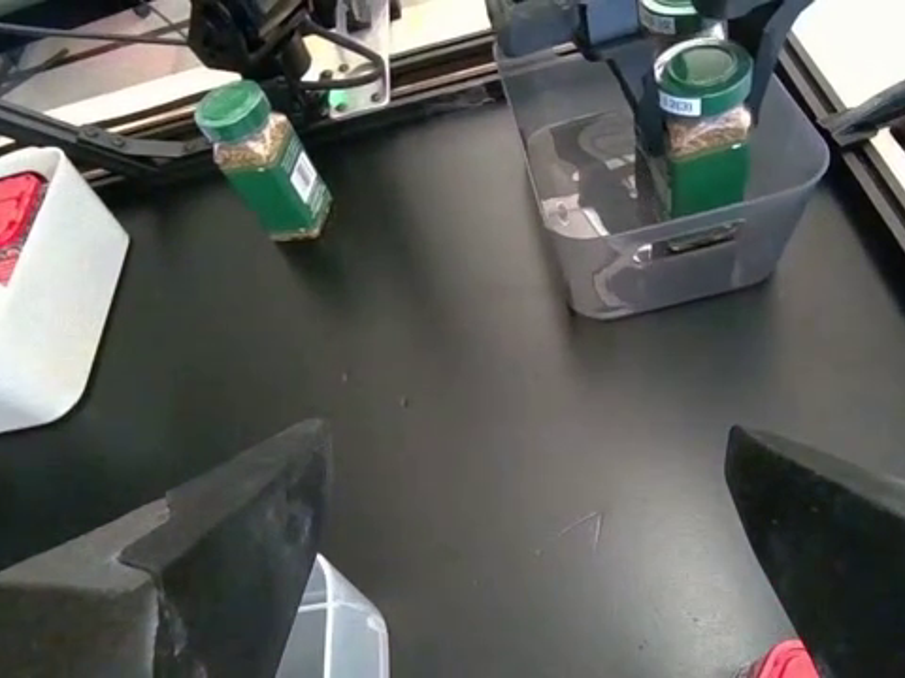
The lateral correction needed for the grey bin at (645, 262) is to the right.
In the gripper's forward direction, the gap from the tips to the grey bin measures 207 mm.
